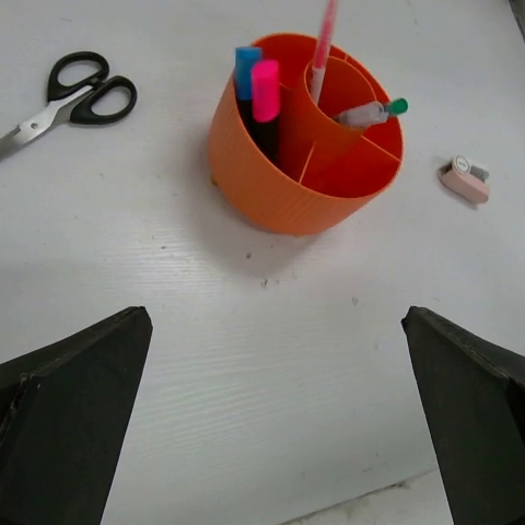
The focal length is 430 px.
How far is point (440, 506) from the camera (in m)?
0.369
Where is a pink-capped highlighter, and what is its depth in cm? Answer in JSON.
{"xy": [265, 71], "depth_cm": 27.4}
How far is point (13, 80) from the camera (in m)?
0.323
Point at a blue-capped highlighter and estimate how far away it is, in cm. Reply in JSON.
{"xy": [248, 57], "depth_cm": 28.5}
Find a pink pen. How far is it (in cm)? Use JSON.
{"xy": [324, 44], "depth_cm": 28.6}
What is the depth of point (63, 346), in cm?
10.4
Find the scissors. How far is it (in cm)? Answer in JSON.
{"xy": [76, 98], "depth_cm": 33.4}
